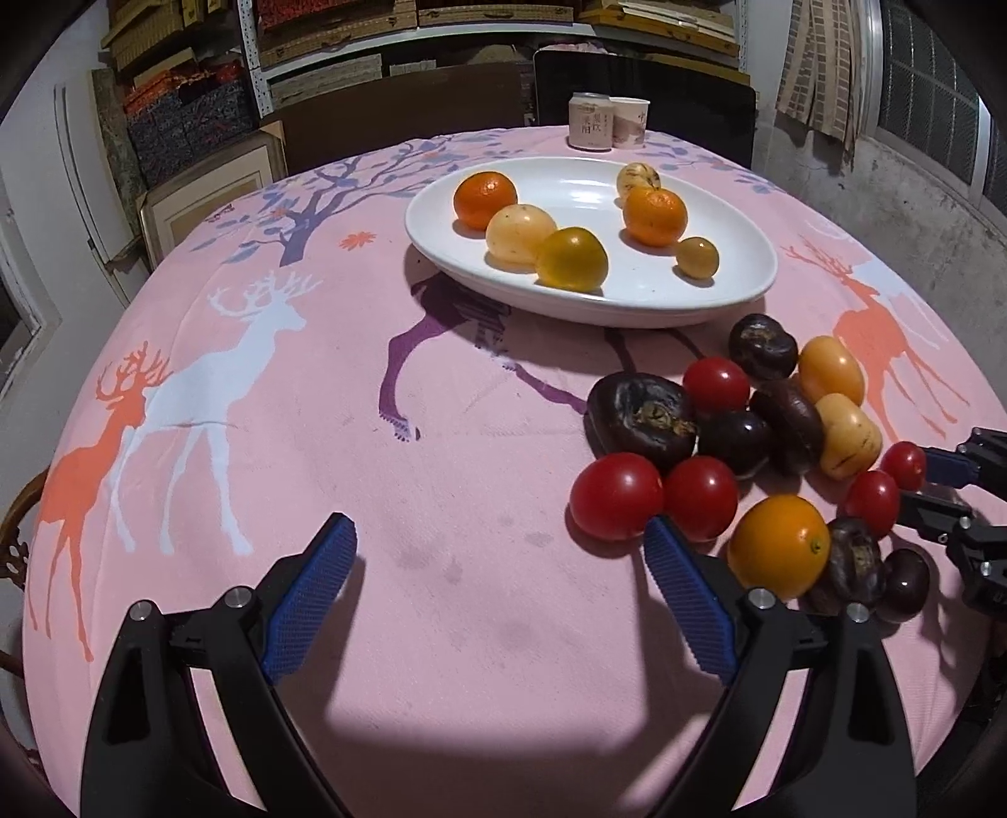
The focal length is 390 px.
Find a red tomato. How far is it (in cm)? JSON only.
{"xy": [613, 498], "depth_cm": 11.3}
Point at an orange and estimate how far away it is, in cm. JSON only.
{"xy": [484, 194], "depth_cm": 23.2}
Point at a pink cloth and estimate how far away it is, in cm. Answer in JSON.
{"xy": [488, 669], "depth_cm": 10.1}
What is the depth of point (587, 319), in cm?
17.3
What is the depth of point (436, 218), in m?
0.251
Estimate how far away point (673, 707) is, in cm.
8.6
